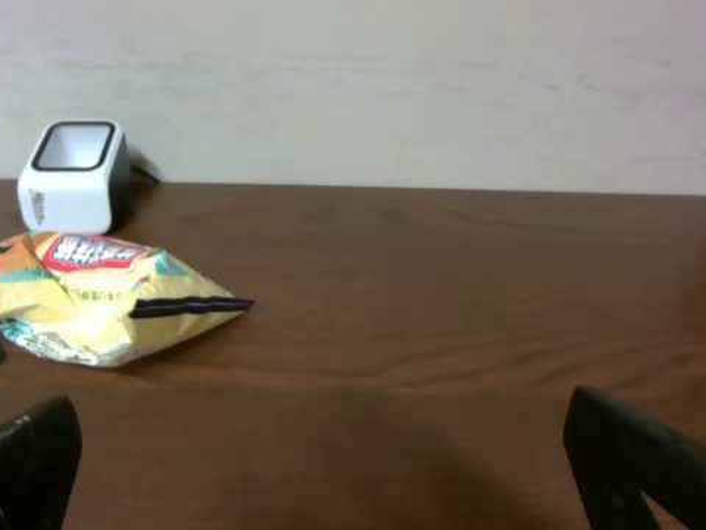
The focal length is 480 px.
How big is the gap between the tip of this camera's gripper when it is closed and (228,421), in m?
0.219

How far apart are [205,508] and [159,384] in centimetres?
9.9

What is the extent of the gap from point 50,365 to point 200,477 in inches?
5.94

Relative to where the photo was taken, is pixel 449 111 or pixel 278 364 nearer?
pixel 278 364

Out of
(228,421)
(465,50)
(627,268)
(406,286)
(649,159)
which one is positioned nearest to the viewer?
(228,421)

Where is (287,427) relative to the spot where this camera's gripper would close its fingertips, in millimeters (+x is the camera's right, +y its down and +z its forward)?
(-33, 66, 198)

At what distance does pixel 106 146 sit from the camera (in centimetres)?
47.7

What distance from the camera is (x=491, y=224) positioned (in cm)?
54.8

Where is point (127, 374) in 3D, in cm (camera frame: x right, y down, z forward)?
(-15.7, 7.6, 31.9)

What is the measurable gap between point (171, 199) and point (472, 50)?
38.8 cm

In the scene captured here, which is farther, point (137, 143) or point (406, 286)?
point (137, 143)

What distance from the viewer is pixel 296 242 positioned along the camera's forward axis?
49.0 centimetres

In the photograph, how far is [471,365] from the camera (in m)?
0.351

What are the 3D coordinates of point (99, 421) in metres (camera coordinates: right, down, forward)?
(-0.158, 0.098, 0.284)

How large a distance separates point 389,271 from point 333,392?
16.1 cm

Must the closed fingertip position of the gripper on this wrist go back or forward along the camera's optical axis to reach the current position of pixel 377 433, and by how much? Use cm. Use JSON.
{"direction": "forward", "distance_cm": 20.1}

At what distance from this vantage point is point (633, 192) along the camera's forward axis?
0.644 meters

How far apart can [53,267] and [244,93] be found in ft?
1.027

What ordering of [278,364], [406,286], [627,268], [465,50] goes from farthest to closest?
1. [465,50]
2. [627,268]
3. [406,286]
4. [278,364]

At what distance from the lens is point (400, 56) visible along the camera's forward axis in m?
0.539

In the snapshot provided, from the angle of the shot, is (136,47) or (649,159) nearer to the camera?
(136,47)

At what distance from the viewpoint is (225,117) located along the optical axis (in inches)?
22.04

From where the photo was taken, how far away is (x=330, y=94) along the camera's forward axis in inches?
21.85

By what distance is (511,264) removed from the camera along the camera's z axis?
1.565 ft

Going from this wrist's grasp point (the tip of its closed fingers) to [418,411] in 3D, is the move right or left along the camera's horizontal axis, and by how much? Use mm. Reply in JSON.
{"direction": "right", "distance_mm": 50}

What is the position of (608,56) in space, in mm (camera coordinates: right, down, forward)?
(285, -234, 556)

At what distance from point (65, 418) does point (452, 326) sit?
334 millimetres
